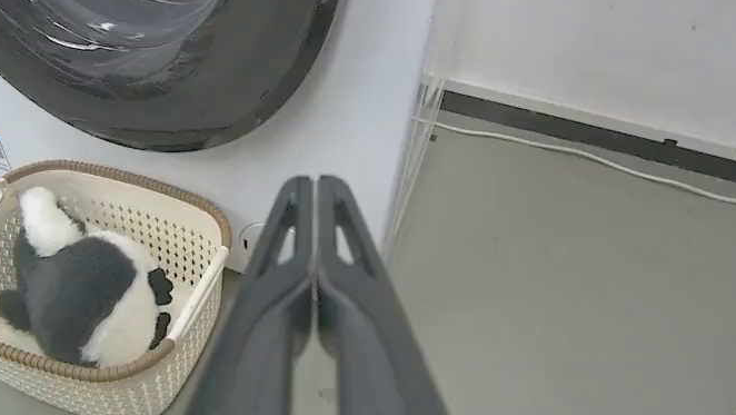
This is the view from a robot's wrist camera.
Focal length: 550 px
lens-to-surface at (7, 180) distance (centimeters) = 59
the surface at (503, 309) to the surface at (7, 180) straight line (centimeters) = 64
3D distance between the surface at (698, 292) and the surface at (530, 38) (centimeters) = 46
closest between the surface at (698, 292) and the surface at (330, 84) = surface at (330, 84)
